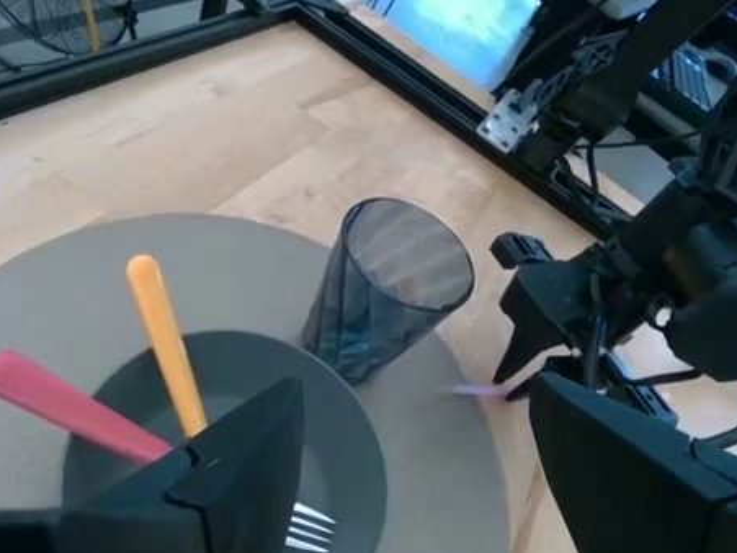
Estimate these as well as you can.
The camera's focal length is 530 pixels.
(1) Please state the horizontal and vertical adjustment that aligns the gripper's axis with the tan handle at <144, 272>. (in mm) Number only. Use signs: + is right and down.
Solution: [-124, 24]
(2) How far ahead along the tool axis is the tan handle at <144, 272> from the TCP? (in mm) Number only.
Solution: 163
